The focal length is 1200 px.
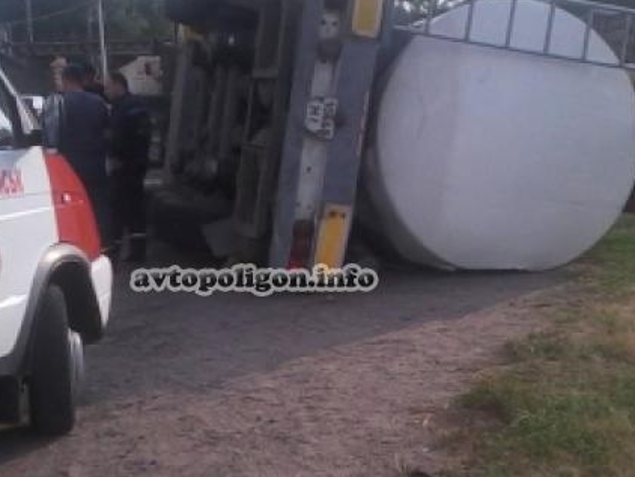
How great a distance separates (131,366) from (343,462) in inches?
87.1

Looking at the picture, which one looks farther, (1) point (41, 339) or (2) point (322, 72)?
(2) point (322, 72)

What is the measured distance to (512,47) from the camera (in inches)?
349

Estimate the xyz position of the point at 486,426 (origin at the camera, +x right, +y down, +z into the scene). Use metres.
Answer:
(0.78, 0.87, 5.54)

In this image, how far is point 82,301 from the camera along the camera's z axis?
19.7 ft

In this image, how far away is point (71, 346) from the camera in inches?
224

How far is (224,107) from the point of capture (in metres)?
10.1

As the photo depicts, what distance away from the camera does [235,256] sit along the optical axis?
29.8ft

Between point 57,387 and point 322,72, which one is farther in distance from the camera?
point 322,72

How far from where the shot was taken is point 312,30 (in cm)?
815

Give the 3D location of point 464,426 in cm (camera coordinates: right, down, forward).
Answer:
(68, 88, 559)

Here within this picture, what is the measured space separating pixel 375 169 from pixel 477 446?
3781 millimetres

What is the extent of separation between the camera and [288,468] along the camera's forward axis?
5161mm

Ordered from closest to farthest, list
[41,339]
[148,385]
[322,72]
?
[41,339] → [148,385] → [322,72]

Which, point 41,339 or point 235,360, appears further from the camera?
point 235,360

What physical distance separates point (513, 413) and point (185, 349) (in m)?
2.52

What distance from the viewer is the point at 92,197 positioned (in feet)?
33.1

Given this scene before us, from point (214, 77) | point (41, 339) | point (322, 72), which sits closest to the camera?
point (41, 339)

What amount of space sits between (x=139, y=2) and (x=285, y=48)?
3235cm

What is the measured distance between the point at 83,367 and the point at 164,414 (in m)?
0.71

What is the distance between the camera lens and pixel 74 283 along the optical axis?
5.93 meters

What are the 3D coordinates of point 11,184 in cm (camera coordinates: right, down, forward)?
(-134, -24, 519)

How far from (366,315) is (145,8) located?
33310 mm
